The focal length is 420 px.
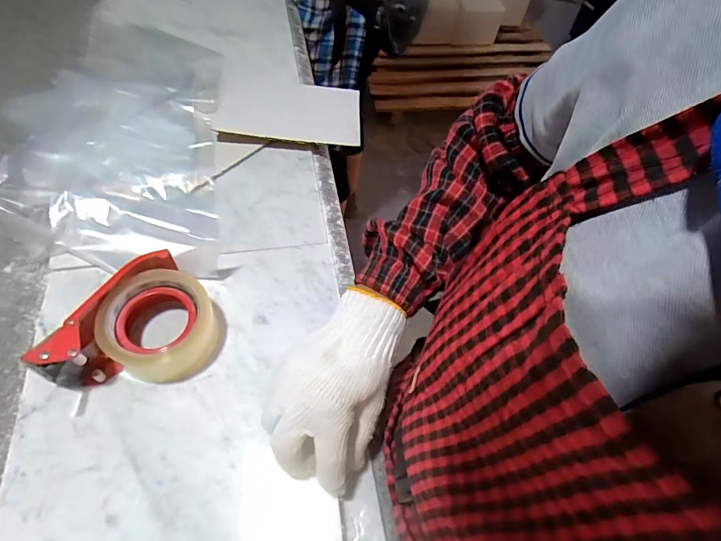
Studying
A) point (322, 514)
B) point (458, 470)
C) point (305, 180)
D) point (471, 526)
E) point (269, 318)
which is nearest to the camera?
point (471, 526)

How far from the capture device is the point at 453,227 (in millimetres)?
354

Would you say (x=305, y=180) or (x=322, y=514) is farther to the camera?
(x=305, y=180)

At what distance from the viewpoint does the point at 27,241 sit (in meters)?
0.48

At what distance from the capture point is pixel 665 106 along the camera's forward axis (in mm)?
176

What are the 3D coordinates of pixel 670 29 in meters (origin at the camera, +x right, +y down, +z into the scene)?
(0.128, -0.100, 0.176)

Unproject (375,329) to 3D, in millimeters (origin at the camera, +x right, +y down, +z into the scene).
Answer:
(12, 47, 335)

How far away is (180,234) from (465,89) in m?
1.68

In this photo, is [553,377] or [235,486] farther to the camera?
[235,486]

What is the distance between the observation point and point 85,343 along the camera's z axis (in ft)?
1.25

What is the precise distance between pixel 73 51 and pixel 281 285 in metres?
0.62

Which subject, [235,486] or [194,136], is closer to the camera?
[235,486]

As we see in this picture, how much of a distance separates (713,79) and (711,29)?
20mm

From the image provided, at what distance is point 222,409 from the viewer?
0.39 metres

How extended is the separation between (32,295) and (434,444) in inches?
17.52

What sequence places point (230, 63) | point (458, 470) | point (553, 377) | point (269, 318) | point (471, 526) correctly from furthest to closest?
point (230, 63), point (269, 318), point (458, 470), point (471, 526), point (553, 377)

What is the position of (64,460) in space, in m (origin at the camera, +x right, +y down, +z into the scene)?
(-0.253, 0.162, 0.357)

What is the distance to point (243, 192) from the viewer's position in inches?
21.12

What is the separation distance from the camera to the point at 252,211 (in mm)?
522

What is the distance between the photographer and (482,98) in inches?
12.79

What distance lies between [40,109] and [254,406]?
540mm

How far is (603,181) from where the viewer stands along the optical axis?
7.18 inches

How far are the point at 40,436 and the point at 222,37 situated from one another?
66.1cm
